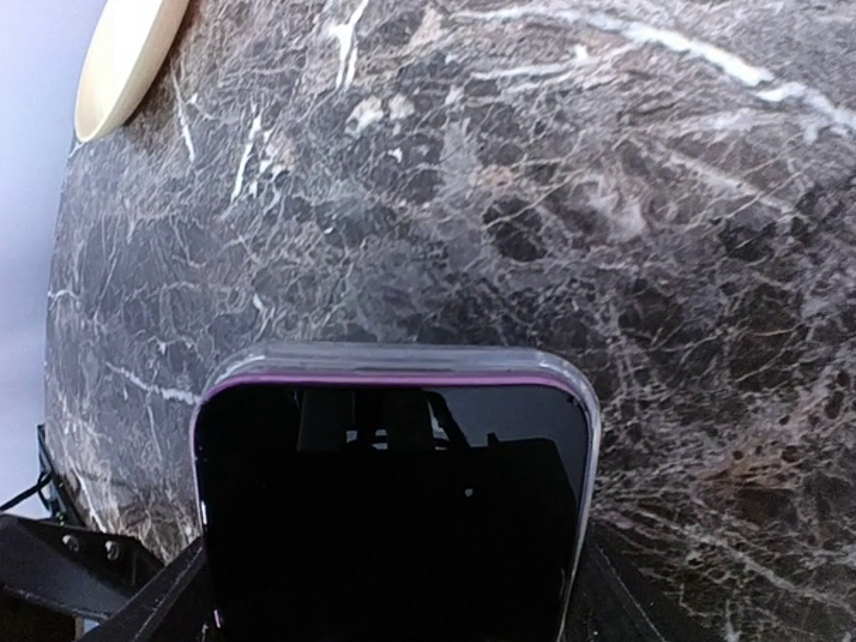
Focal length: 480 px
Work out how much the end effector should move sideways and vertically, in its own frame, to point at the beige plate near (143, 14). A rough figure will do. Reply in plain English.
The in-plane displacement from the gripper axis to the beige plate near (143, 14) amounts to 8 inches to the left and 7 inches up.
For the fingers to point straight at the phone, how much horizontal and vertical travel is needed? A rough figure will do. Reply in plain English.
Centering the claw on the phone means moving it 0 inches to the right and 1 inch up.
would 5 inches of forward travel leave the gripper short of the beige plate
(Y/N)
Y
